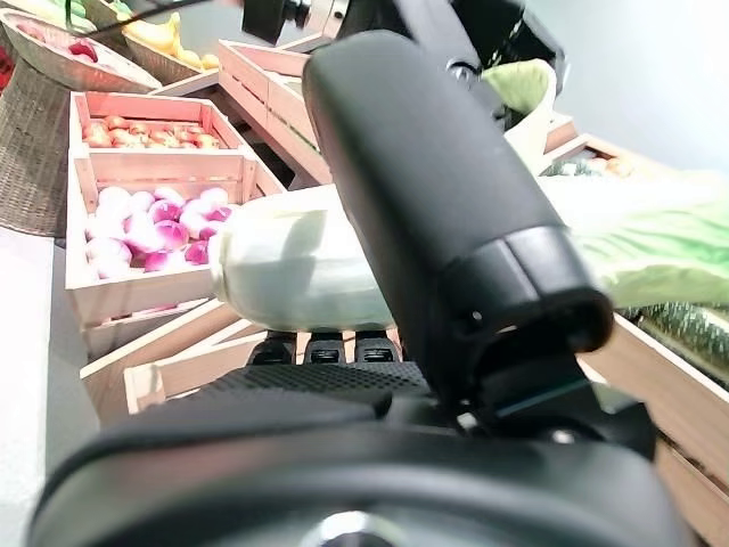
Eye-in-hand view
the surface at (21, 431) depth estimate: 638 mm
far object the surface at (156, 178) vs the surface at (636, 336): The surface at (156, 178)
distance from the surface at (666, 465) to the surface at (636, 336): 115 mm
